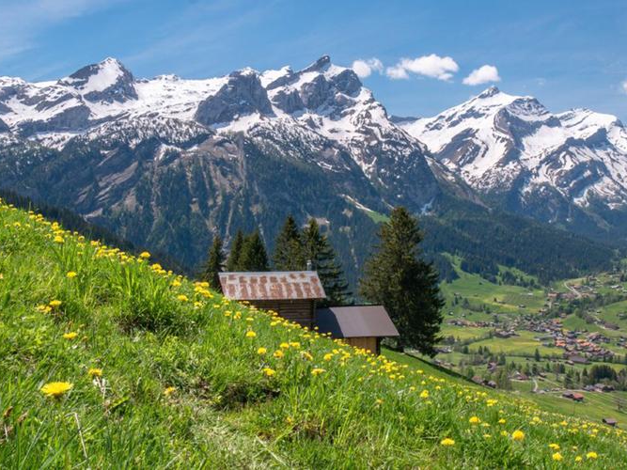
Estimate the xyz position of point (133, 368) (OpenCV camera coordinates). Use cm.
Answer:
(-168, 126, 444)

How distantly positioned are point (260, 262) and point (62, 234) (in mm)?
69360

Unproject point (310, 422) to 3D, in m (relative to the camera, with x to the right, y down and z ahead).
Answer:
(-0.02, 1.75, 4.35)

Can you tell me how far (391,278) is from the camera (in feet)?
198

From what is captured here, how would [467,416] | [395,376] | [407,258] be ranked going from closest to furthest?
[467,416], [395,376], [407,258]

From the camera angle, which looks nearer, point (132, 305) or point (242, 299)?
point (132, 305)

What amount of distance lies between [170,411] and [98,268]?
3447 millimetres

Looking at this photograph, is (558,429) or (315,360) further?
(558,429)

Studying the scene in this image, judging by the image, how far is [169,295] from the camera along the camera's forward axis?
21.3 ft

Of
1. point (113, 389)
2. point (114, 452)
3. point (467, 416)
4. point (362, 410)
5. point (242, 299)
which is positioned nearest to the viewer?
point (114, 452)

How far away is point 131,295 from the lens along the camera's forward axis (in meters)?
6.05

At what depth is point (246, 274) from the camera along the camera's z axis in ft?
145

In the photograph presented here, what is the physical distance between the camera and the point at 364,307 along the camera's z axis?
47.3 metres

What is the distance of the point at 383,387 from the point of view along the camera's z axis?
597cm

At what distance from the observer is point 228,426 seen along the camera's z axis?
4173mm

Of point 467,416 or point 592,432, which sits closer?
point 467,416

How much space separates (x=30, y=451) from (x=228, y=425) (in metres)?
2.13

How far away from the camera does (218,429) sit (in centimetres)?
398

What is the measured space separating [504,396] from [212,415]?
20.2 metres

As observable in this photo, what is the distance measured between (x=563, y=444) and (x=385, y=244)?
5500cm

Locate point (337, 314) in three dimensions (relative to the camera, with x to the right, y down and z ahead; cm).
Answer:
(251, 809, 4727)

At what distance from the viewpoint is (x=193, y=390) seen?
4701 millimetres

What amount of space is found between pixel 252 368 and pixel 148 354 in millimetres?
1130
